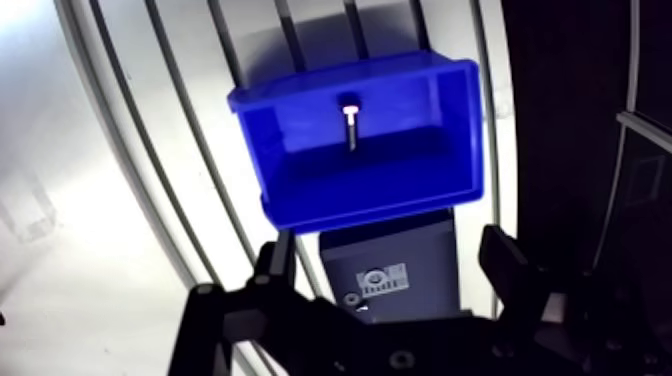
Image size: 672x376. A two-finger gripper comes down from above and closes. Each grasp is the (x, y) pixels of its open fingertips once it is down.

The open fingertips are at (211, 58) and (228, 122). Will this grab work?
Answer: No

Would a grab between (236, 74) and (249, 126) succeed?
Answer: No

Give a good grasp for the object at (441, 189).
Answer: [[347, 45], [360, 100]]

